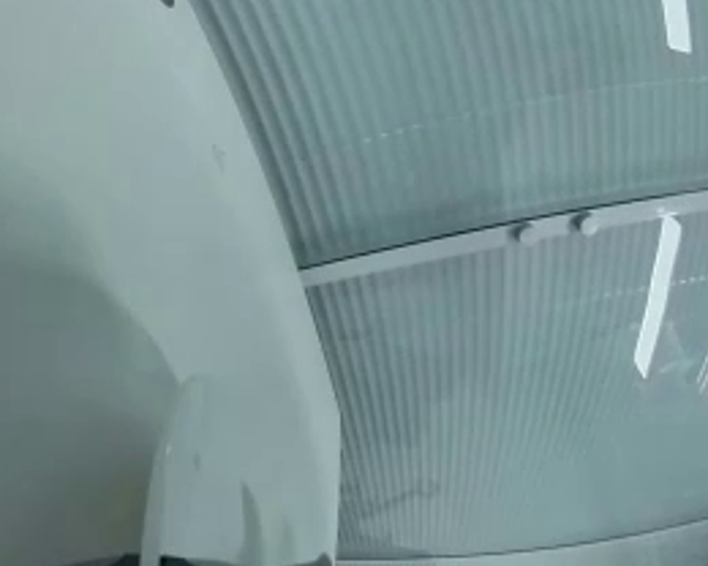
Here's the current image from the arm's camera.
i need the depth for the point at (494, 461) Around 969 mm
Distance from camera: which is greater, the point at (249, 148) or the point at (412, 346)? The point at (412, 346)
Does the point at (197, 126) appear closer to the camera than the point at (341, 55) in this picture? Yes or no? Yes
